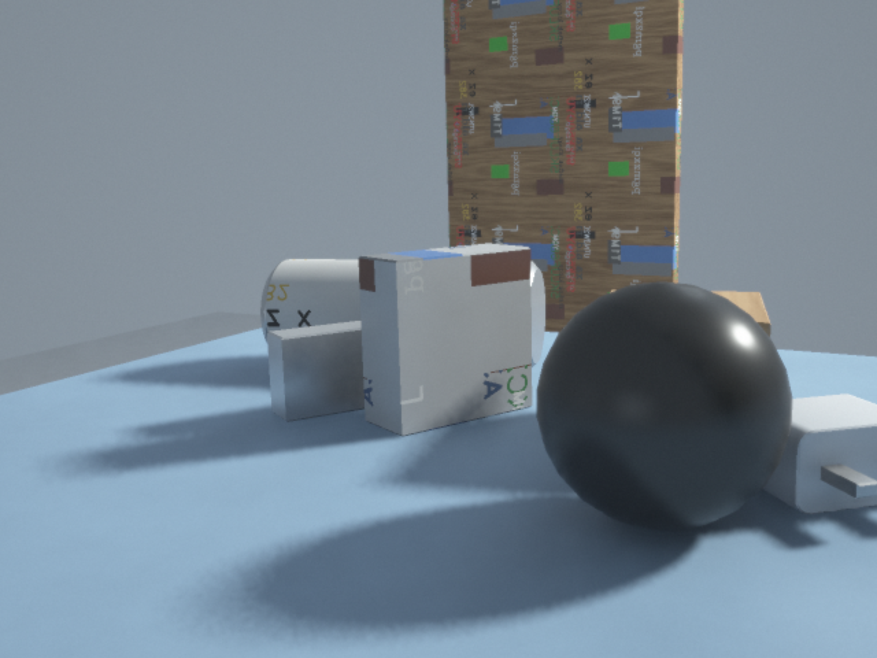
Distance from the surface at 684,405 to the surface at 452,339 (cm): 13.9
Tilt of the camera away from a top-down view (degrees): 79
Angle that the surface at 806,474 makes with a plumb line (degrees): 0
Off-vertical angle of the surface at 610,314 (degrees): 54
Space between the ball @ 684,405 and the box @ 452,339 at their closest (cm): 7.7
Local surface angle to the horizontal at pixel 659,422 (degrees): 81
